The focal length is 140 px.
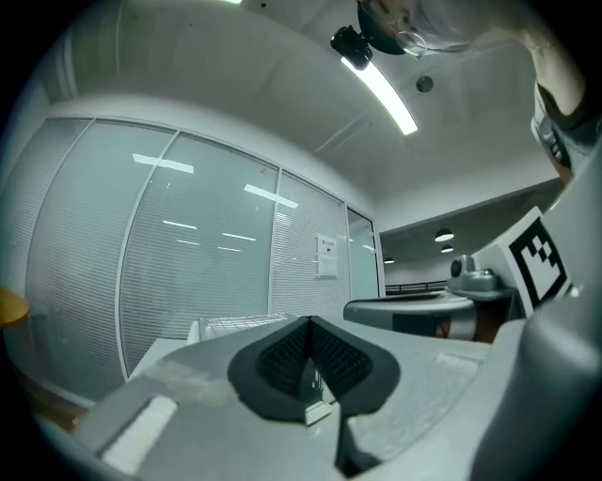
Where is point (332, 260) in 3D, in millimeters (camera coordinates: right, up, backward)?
(321, -200, -1580)

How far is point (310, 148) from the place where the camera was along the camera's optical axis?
1806mm

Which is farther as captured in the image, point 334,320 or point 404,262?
point 404,262

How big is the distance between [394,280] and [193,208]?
15.898 feet

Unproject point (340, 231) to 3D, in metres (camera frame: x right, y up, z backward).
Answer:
(0.457, 0.150, -1.773)

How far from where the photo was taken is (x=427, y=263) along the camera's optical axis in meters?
3.132

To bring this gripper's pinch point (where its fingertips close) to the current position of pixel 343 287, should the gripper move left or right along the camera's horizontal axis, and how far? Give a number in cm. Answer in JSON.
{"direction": "right", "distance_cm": 46.1}

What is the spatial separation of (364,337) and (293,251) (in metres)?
1.238

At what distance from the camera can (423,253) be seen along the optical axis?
3.281 m

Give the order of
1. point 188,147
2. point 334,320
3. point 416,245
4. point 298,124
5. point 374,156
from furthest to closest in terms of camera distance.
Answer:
1. point 416,245
2. point 374,156
3. point 298,124
4. point 188,147
5. point 334,320

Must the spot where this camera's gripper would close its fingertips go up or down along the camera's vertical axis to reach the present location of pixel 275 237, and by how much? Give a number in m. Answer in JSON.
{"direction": "up", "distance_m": 0.106}

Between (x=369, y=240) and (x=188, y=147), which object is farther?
(x=369, y=240)

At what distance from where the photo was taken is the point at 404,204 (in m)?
2.155

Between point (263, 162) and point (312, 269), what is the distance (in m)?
1.203

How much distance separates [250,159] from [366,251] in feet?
6.598

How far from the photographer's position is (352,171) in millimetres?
2383

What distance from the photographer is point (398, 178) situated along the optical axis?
2346mm

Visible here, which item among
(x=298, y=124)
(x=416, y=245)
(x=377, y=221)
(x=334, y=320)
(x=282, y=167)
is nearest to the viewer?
(x=334, y=320)

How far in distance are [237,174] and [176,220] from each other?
635 mm

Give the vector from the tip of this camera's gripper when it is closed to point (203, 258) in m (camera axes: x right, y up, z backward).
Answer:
(-0.694, -0.053, -0.734)

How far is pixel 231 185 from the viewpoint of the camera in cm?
106.0

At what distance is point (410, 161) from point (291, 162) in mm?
2355

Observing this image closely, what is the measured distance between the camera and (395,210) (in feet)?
7.533

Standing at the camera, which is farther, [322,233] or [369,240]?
[369,240]

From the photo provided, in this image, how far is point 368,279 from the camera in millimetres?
2027

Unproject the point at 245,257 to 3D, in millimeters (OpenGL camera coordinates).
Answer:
(-448, -111, -1019)

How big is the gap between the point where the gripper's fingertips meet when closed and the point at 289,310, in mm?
1160
